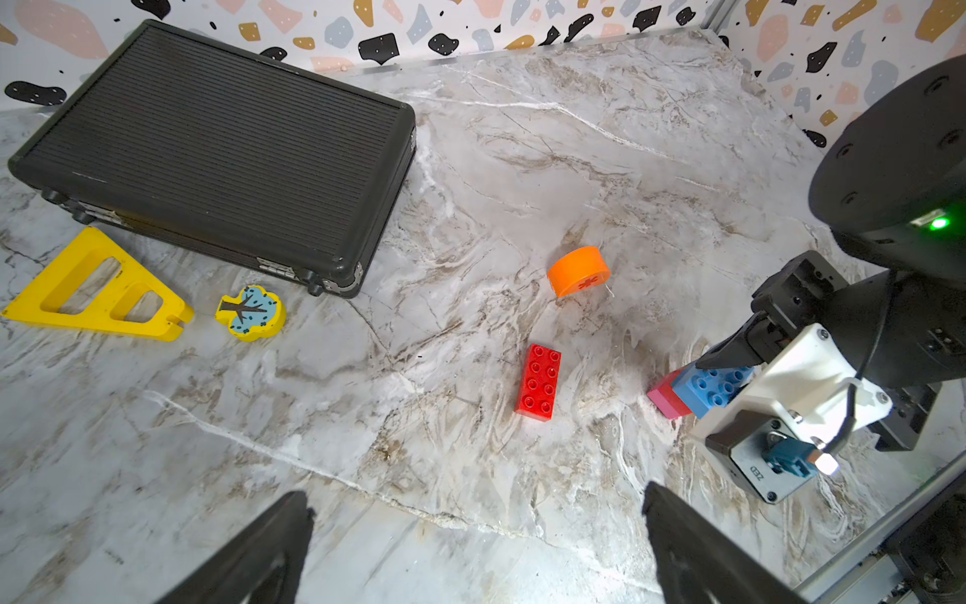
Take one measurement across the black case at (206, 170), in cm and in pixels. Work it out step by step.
Real span ~ 20.7 cm
Opposite edges: (181, 246), (246, 51)
Apparent span = sqrt((246 - 181)**2 + (246 - 51)**2) = 206 px
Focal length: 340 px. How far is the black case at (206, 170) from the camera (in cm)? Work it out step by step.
Depth = focal length * real span / apparent span = 340 * 20.7 / 206 = 34.2 cm
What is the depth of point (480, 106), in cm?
48.4
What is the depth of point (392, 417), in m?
0.313
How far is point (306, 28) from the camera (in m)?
0.445
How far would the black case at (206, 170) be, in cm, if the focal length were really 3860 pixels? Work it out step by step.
Depth = focal length * real span / apparent span = 3860 * 20.7 / 206 = 387.9 cm
